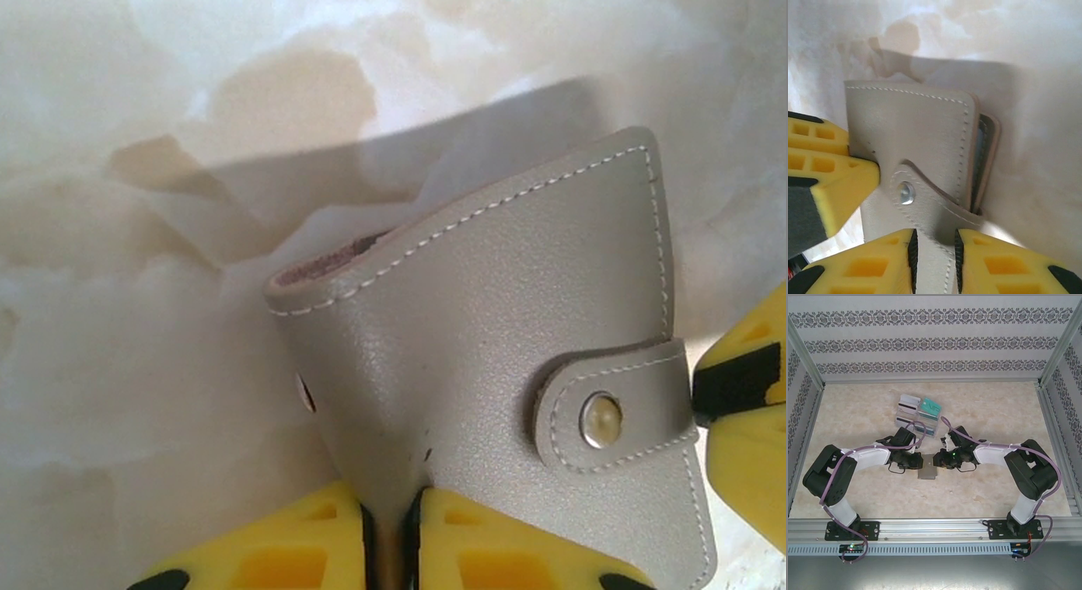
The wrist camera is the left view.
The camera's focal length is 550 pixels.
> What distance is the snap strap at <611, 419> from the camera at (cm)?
approximately 9.8 cm
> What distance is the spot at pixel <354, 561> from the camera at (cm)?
approximately 6.5 cm
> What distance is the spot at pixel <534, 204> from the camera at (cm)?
approximately 8.5 cm
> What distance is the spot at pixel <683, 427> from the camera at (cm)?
approximately 10.9 cm
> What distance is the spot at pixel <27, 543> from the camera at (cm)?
approximately 7.6 cm
